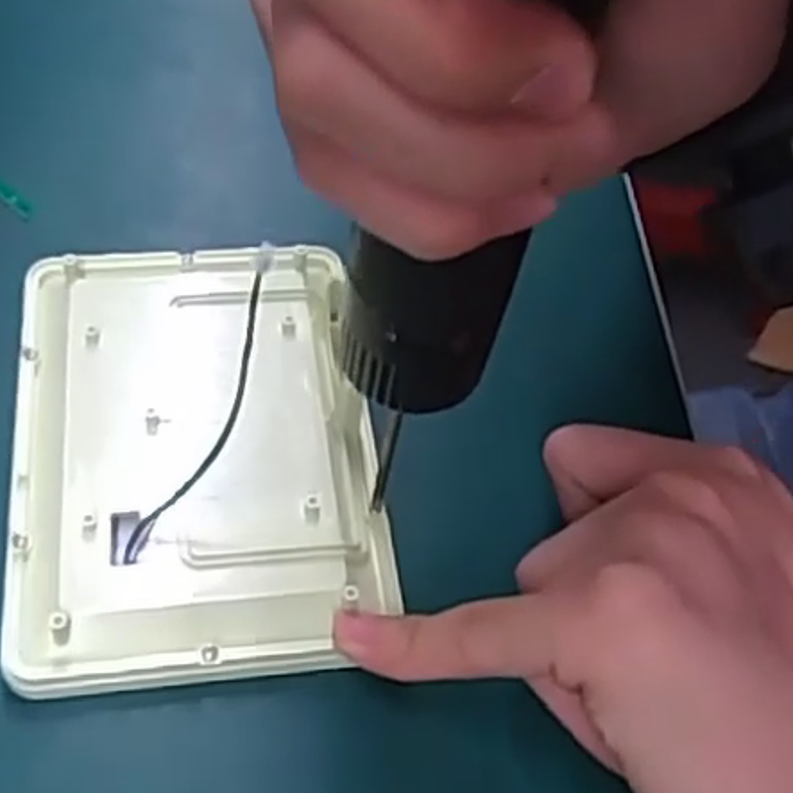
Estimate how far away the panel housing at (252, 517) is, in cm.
31.1
